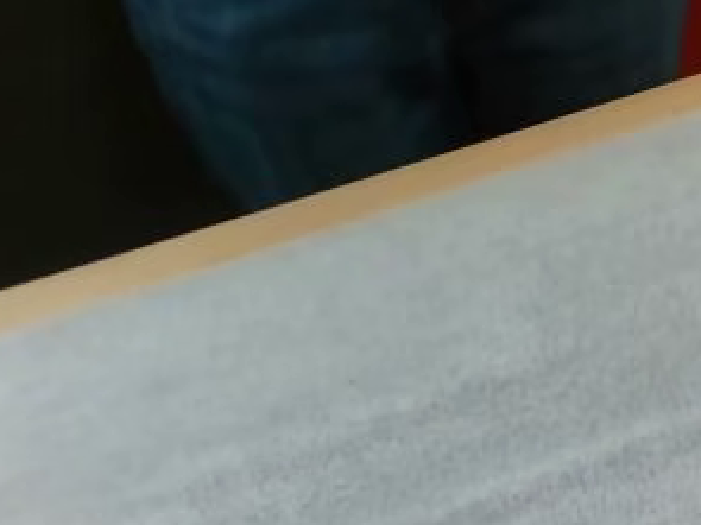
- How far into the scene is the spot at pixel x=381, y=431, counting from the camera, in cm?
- 62.9 cm
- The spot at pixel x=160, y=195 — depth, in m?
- 1.095 m
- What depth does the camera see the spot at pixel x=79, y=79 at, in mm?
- 1044 mm
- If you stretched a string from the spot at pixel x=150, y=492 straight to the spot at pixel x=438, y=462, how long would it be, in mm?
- 128 mm
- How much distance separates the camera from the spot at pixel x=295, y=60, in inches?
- 33.0 in
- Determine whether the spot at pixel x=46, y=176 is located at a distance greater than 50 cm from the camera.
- yes
